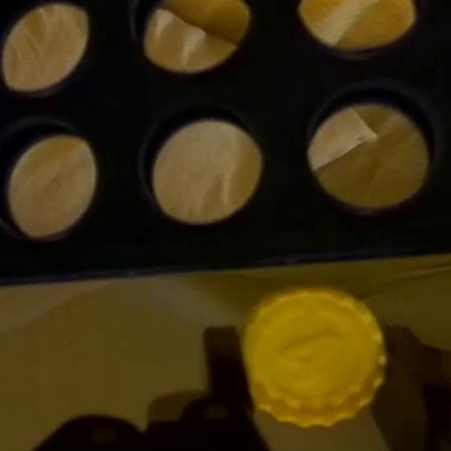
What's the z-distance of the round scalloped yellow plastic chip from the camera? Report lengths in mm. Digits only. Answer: 155
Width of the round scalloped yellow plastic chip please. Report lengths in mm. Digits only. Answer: 29
